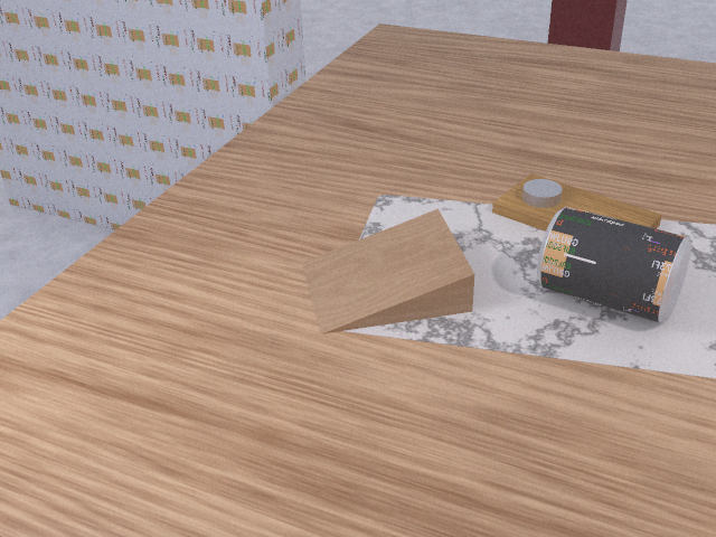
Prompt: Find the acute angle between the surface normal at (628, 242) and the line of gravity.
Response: 24 deg

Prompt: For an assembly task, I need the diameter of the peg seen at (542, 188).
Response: 3.9 centimetres

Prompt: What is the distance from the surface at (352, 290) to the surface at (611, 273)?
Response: 21.8 centimetres

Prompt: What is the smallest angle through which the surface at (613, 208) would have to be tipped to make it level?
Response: 0 deg

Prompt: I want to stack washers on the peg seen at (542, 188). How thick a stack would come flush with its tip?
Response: 1.2 centimetres

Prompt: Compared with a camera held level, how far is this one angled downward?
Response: 34 deg

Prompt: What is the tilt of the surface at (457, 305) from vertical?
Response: 0 deg

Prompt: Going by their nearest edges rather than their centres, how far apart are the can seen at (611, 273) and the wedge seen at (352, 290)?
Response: 5.7 centimetres

